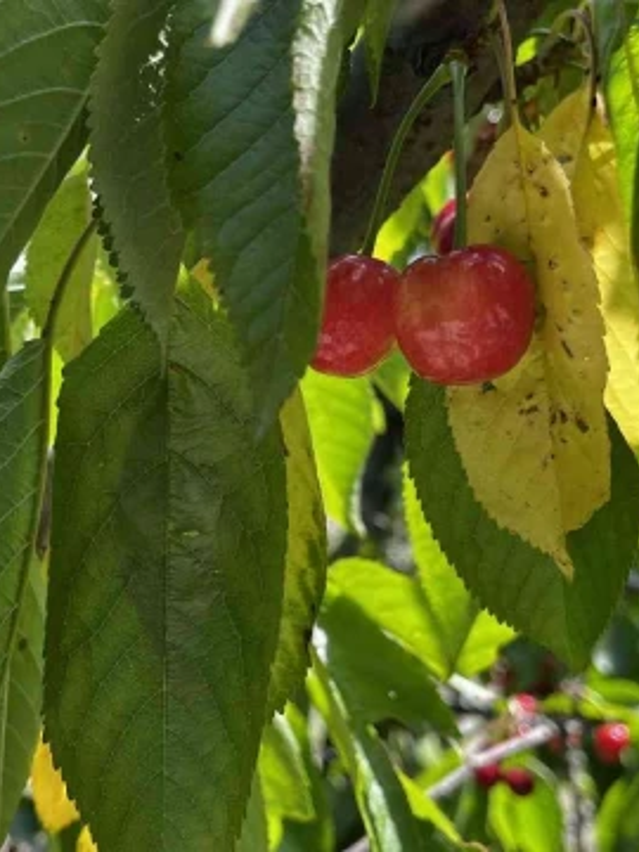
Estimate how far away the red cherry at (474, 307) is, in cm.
29.4
